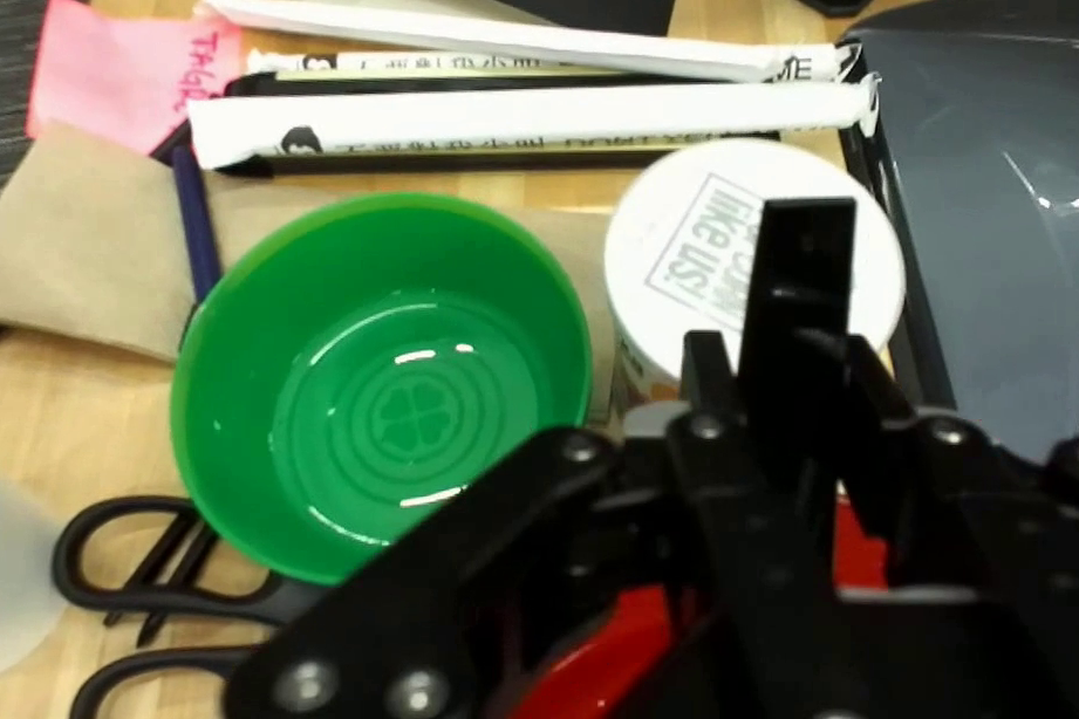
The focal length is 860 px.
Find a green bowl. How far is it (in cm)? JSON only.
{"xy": [383, 357], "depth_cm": 29.4}
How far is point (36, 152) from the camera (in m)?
0.313
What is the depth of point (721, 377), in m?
0.146
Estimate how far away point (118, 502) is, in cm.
26.9
